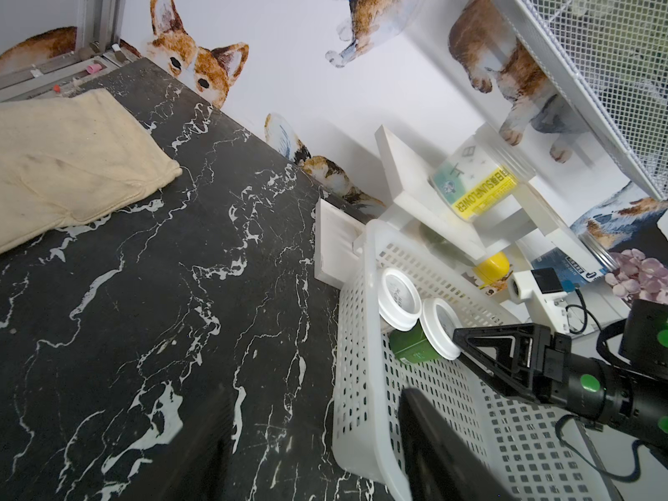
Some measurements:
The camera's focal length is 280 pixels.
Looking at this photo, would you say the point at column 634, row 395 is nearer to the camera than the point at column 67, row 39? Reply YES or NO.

YES

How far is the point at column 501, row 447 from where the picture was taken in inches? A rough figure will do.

Somewhere near 16 inches.

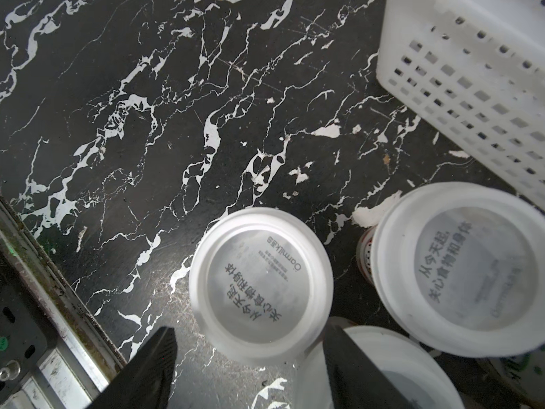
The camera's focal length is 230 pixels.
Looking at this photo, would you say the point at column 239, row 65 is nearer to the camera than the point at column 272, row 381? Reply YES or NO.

NO

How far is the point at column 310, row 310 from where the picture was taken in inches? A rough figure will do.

Somewhere near 4 inches.

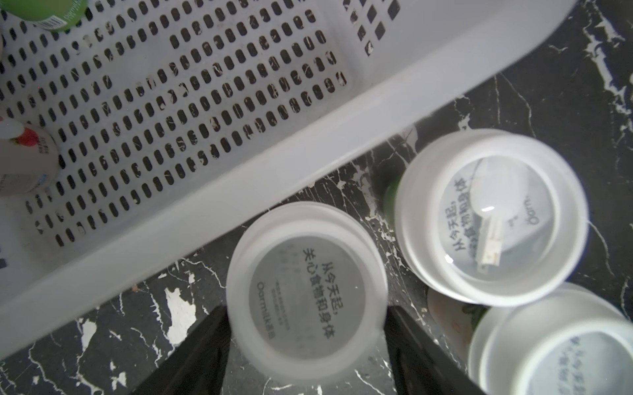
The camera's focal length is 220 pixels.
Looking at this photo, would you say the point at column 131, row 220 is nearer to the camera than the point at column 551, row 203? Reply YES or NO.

NO

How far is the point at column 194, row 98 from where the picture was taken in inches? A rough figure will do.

Somewhere near 6 inches.

